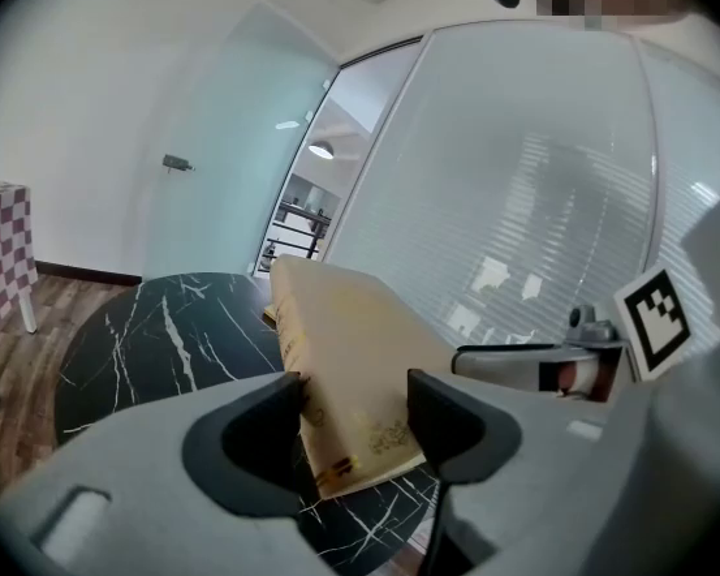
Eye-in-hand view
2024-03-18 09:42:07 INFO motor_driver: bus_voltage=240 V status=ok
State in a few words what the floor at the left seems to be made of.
Brown wood or wood-look planks
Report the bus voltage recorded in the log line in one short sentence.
The recorded bus voltage is 240 V.
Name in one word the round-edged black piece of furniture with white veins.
Table
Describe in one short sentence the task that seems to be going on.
A gripper is picking up or placing a book over a dark table.
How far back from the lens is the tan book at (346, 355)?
Roughly 109 mm.
